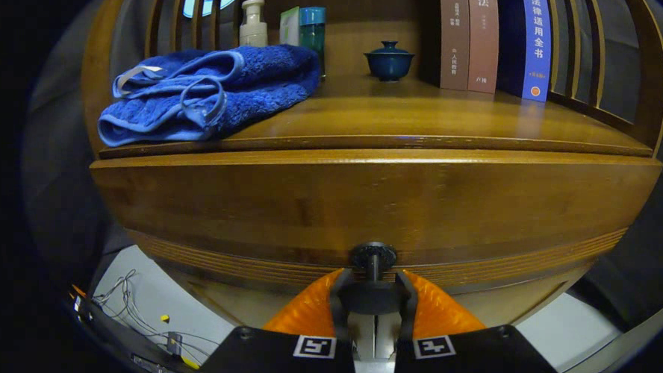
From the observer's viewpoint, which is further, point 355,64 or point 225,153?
point 355,64

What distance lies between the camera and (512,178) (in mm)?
94

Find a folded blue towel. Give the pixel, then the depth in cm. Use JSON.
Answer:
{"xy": [207, 92], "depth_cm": 12.5}

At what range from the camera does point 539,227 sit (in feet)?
0.350

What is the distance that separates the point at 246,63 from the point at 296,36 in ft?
0.730

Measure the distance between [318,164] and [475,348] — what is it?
10.4 cm

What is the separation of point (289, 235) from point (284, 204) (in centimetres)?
2.4

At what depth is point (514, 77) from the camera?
0.222 meters

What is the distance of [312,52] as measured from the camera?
0.215 metres

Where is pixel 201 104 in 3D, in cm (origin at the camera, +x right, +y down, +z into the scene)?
(-7.5, -5.0, 11.6)

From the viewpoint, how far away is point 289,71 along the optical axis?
7.30 inches

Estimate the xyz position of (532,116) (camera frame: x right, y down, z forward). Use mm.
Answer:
(157, -65, 138)

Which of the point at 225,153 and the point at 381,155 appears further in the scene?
the point at 225,153

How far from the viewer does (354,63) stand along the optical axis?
38.8cm

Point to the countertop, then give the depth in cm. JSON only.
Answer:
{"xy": [416, 121], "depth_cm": 12.6}

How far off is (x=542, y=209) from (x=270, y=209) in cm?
15.1

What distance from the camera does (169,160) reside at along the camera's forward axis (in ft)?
0.412

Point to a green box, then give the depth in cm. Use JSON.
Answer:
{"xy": [290, 27], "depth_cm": 28.3}

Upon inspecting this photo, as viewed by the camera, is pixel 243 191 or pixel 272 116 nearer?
pixel 243 191

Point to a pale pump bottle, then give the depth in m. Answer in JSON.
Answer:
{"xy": [254, 22], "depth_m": 0.274}

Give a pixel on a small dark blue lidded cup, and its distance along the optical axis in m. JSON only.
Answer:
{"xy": [389, 62], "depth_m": 0.274}

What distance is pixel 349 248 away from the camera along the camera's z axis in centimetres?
13.2
